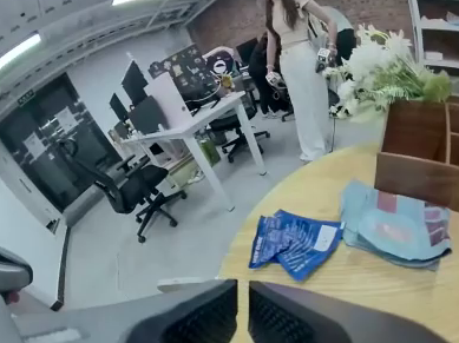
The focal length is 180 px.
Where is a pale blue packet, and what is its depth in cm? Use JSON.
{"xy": [397, 226], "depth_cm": 17.7}
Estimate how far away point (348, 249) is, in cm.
20.5
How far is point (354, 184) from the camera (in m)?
0.24
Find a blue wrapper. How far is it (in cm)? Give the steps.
Position in the image: (295, 242)
Endpoints: (253, 238), (331, 254)
Size in the image = sqrt((331 - 253)**2 + (254 - 238)**2) = 80 px
True size ~ 10.5 cm
Depth = focal length * true size / size in the image = 180 * 10.5 / 80 = 23.6 cm
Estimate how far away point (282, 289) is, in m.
0.09
